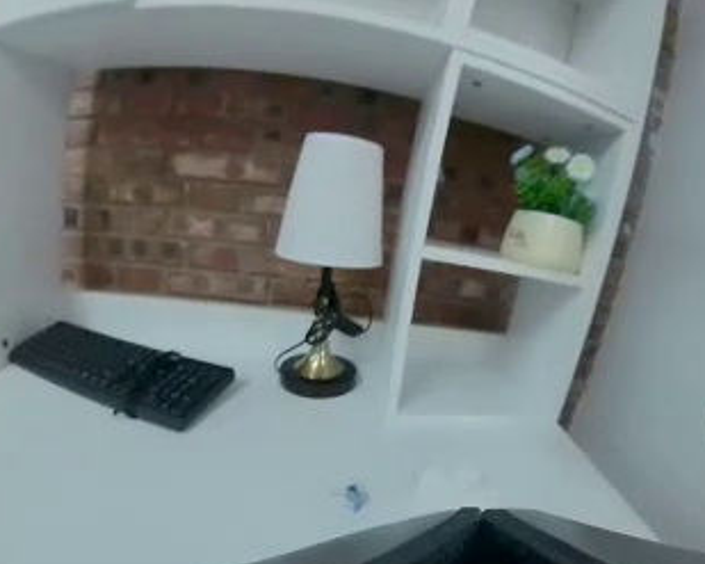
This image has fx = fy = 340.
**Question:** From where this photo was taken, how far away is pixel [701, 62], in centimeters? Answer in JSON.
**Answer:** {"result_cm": 50.3}

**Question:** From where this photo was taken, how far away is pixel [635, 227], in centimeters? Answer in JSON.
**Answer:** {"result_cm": 69.9}

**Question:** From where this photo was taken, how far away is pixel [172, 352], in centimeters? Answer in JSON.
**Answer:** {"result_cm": 55.7}

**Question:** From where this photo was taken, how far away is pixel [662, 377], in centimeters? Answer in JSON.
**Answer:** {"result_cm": 53.7}

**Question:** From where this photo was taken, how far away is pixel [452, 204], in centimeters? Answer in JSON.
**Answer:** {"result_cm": 71.5}

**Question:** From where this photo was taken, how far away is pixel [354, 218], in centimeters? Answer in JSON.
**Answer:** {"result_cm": 48.7}

